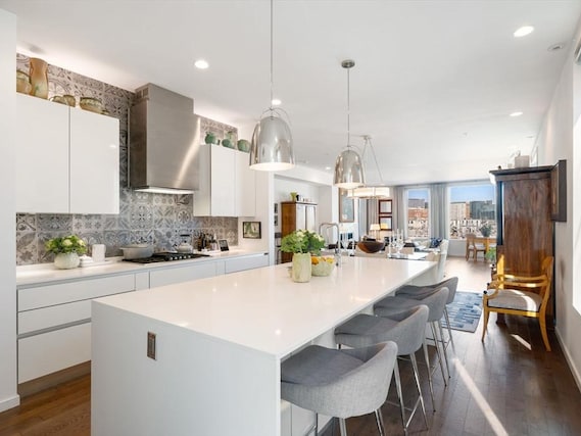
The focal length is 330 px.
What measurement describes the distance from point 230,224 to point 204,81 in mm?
2220

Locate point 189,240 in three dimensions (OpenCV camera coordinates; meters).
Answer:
(-1.33, 0.29, 4.33)

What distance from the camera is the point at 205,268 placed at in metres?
3.76

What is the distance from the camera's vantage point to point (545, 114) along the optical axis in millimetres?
4538

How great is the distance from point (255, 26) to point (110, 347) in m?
2.27

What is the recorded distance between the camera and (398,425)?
6.73 feet

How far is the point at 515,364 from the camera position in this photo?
2.98 m

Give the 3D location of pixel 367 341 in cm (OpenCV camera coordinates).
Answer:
(40, 65, 178)

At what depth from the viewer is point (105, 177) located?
10.2ft

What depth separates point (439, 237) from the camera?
36.5 feet

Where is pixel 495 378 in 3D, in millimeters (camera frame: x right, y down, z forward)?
(1616, 1265, 2708)

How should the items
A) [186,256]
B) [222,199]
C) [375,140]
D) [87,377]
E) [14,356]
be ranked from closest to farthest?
[14,356], [87,377], [186,256], [222,199], [375,140]

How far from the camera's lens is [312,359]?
1.55 meters

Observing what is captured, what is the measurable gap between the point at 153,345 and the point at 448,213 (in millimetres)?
11390

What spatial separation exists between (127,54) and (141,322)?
7.92 feet

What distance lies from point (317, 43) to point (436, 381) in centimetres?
282

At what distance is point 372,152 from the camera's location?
273 inches

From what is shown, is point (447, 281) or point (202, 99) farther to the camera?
point (202, 99)

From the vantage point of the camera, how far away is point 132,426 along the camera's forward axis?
58.6 inches

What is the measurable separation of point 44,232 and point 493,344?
174 inches

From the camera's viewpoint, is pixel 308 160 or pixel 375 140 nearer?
pixel 375 140

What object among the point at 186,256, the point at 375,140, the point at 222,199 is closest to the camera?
the point at 186,256
